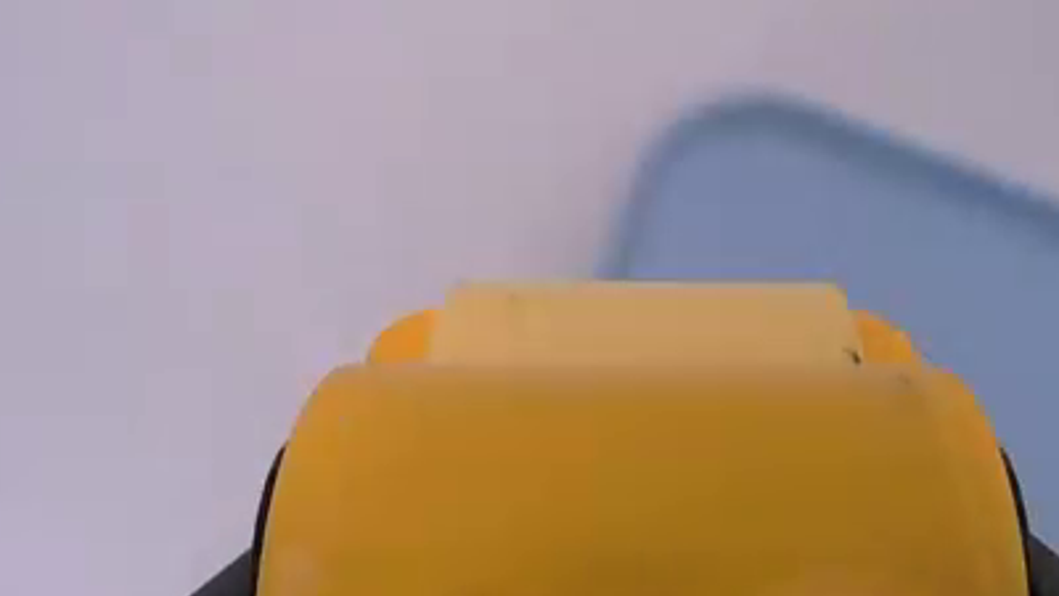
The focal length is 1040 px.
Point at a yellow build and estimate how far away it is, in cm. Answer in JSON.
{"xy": [631, 560], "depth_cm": 6.8}
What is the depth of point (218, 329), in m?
0.21
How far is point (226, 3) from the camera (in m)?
0.24
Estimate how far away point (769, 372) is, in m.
0.08
